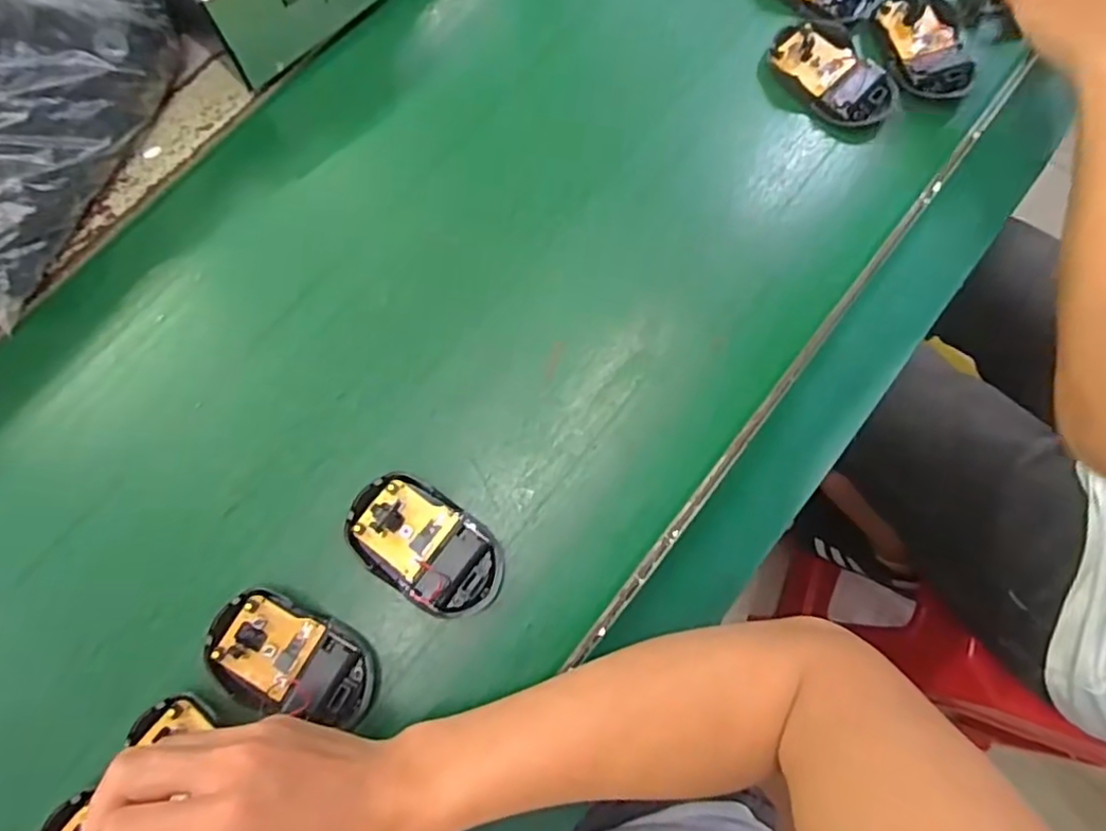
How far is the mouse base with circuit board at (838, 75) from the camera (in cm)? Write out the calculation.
Opposite edges: (784, 27), (879, 124)
Physical size ≈ 9.8 cm
Apparent size = √((879 − 784)² + (124 − 27)²) = 136 px
Focal length ≈ 660 px
Distance = focal length × physical size / apparent size = 660 × 9.8 / 136 = 47.6 cm
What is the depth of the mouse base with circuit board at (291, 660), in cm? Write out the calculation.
Opposite edges: (211, 625), (373, 702)
Physical size ≈ 10.2 cm
Apparent size = √((373 − 211)² + (702 − 625)²) = 179 px
Distance = focal length × physical size / apparent size = 660 × 10.2 / 179 = 37.6 cm
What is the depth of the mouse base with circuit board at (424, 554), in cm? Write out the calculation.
Opposite edges: (355, 496), (495, 600)
Physical size ≈ 10.3 cm
Apparent size = √((495 − 355)² + (600 − 496)²) = 174 px
Distance = focal length × physical size / apparent size = 660 × 10.3 / 174 = 39.1 cm
